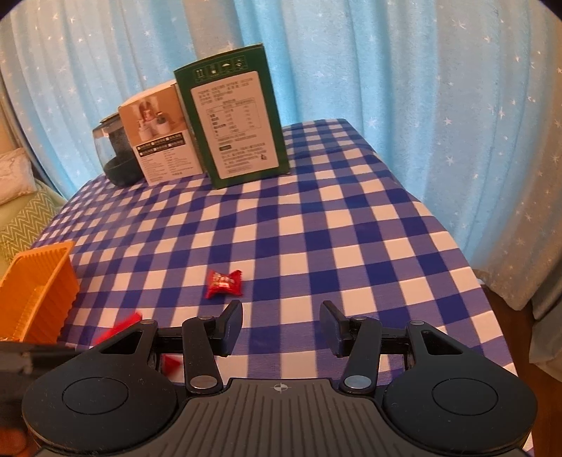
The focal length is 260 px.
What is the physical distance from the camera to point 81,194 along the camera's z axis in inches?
23.45

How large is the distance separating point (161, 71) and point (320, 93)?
0.474m

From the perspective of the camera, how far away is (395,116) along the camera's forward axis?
578 millimetres

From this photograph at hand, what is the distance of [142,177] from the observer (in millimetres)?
534

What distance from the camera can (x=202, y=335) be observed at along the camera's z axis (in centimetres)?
8.0

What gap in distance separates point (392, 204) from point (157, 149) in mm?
419

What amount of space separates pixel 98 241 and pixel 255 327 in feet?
1.112

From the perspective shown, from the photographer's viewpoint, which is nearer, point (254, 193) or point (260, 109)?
point (260, 109)

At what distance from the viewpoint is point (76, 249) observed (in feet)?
1.243

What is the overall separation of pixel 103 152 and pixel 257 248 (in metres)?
0.483

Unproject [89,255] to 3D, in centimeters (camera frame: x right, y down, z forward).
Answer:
(-31.9, 2.0, 35.4)

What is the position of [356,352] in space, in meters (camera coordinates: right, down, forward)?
(0.022, 0.032, 0.070)

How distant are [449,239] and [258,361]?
233 mm

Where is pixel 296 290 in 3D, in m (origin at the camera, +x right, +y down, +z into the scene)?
(0.015, 0.044, 0.245)

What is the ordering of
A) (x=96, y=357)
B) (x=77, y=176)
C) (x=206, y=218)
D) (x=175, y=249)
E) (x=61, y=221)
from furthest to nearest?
(x=77, y=176) → (x=61, y=221) → (x=206, y=218) → (x=175, y=249) → (x=96, y=357)

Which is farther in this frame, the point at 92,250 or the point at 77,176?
the point at 77,176

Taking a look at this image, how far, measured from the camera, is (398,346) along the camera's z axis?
8.1 cm

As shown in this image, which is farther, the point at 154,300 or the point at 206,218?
the point at 206,218

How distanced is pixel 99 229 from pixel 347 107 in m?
0.614

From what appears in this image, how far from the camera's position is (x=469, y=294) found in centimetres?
19.7

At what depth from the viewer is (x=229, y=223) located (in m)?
0.334

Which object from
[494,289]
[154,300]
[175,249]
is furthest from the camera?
[494,289]

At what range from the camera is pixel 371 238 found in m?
0.272
